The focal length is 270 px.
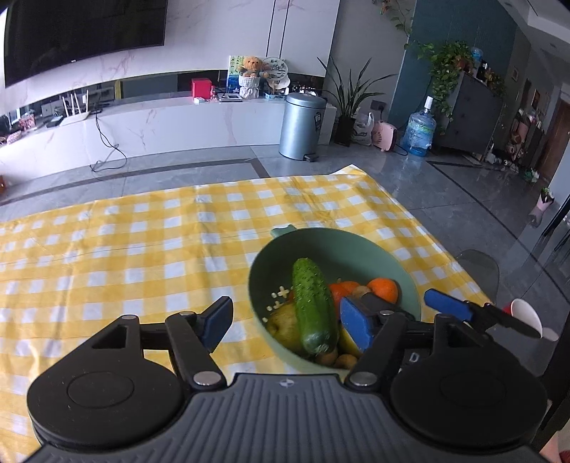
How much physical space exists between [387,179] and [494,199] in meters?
1.282

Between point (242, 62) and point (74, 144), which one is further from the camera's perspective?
point (242, 62)

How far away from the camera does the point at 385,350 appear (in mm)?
72

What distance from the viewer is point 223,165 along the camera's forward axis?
4.902 feet

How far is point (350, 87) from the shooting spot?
6.211ft

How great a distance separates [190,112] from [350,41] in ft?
4.562

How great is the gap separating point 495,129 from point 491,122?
0.568 feet

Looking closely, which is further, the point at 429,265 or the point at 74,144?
the point at 74,144

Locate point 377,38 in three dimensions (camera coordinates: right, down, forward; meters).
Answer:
(0.769, -1.694, 1.692)

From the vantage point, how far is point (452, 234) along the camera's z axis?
1313 millimetres

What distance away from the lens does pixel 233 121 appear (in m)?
1.589

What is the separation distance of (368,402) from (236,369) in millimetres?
258

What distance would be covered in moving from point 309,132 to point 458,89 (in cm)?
179.0

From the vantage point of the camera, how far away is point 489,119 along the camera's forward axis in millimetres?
2340

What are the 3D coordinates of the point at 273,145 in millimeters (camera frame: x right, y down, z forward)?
(-90, -656, 1809)

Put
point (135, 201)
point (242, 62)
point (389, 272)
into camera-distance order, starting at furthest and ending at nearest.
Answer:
point (242, 62) > point (135, 201) > point (389, 272)

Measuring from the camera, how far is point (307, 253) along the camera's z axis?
0.365 meters

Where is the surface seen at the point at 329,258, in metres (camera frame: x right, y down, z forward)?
(0.061, 0.029, 0.376)

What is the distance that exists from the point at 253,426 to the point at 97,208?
1.803 feet

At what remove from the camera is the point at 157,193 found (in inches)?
19.73

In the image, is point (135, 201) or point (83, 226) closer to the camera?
point (83, 226)

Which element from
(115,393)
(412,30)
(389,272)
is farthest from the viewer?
(412,30)

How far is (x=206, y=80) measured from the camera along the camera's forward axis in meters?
1.493
